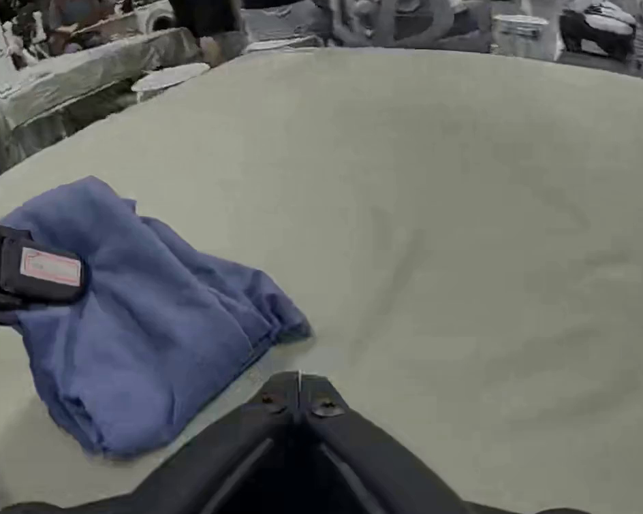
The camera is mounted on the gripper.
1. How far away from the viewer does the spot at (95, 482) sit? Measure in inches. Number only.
7.7
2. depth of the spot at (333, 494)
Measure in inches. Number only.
3.0
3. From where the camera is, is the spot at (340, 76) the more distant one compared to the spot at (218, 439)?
Yes
